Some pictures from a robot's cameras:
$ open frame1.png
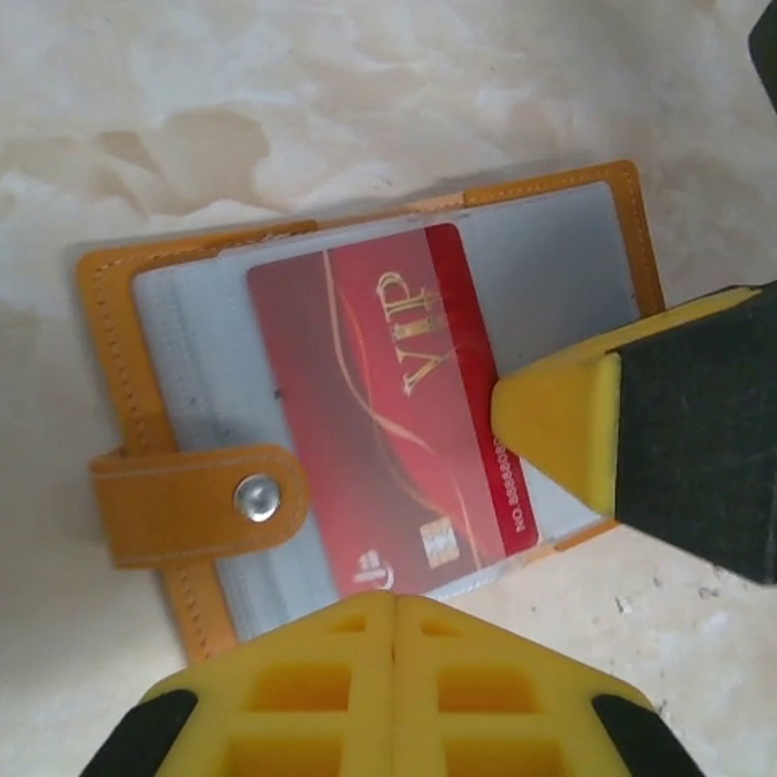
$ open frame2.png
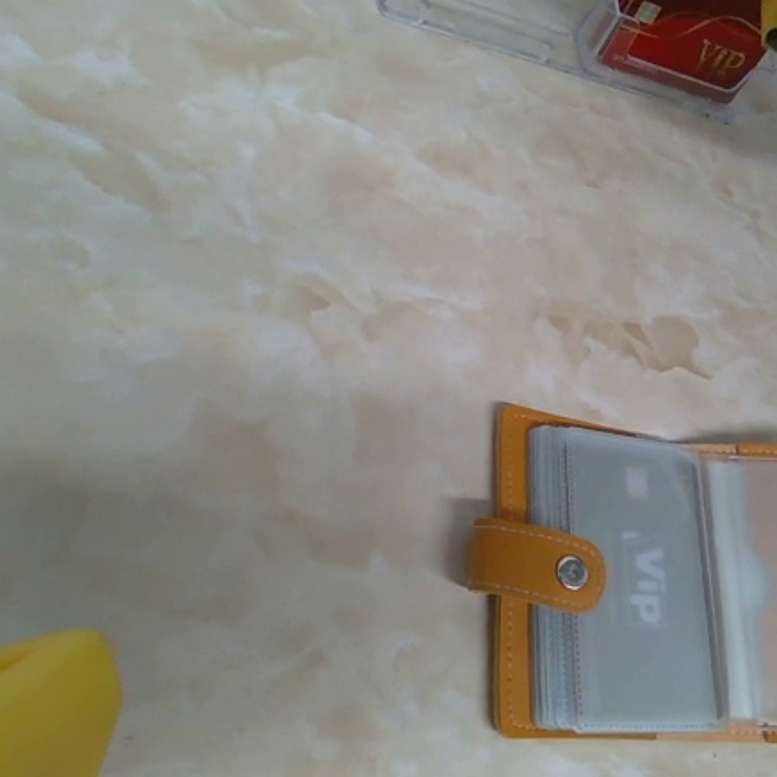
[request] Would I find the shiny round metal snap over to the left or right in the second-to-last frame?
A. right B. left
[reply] B.
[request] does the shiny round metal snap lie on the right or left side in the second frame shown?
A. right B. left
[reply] A.
